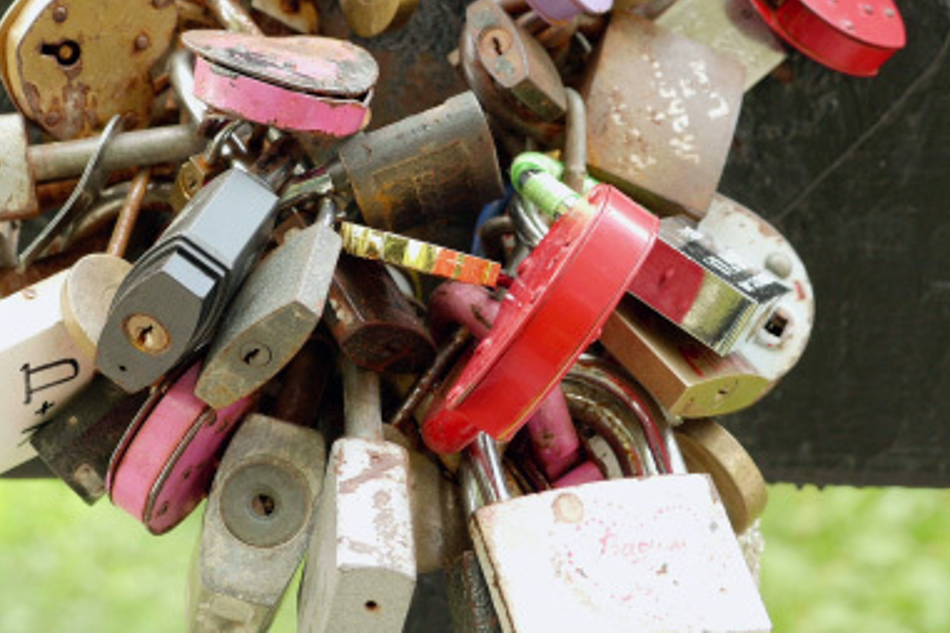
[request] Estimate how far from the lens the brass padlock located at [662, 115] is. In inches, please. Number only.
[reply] 18.6
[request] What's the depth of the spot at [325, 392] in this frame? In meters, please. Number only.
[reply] 0.461
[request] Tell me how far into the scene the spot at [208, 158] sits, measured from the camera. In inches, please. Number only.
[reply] 17.3
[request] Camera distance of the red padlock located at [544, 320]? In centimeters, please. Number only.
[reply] 40.3
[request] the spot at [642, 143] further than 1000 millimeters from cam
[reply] No
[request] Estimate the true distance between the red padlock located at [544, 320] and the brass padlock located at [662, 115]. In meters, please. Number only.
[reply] 0.085
